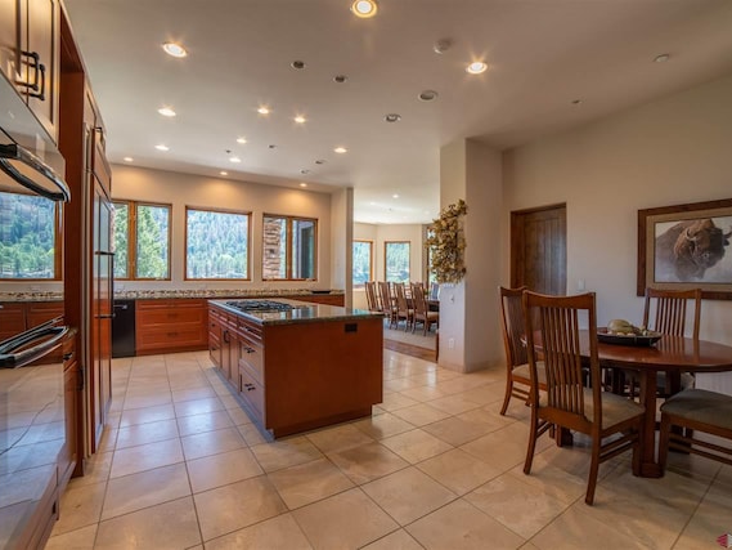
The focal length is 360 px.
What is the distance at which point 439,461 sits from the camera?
2.31 m

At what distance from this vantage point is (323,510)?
6.09 feet

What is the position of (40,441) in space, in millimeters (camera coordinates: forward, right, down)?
(1455, -1255, 641)

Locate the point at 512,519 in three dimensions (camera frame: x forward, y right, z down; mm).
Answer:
(1754, 725, 1203)

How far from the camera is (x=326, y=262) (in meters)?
7.31

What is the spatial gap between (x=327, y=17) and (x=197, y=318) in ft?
15.2

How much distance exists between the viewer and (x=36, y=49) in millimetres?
1474

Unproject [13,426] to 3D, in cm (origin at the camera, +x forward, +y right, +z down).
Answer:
(122, -113, 49)

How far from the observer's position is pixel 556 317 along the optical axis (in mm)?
1942

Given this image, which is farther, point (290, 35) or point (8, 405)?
point (290, 35)

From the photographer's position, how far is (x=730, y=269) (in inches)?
115

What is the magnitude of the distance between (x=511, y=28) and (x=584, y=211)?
2.38 meters

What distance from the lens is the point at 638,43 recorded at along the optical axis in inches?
98.7

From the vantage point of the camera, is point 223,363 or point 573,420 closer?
point 573,420

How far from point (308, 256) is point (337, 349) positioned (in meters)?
4.54

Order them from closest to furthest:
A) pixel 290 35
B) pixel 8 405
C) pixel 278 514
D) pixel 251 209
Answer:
pixel 8 405
pixel 278 514
pixel 290 35
pixel 251 209

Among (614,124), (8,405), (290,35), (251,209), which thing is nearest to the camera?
(8,405)

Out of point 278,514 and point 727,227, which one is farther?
point 727,227

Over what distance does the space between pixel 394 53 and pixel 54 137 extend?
217 cm

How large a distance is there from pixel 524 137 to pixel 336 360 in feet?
11.5

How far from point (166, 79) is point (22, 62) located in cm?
210

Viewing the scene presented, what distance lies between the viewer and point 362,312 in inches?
121

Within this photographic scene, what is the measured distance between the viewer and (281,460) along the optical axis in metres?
2.37
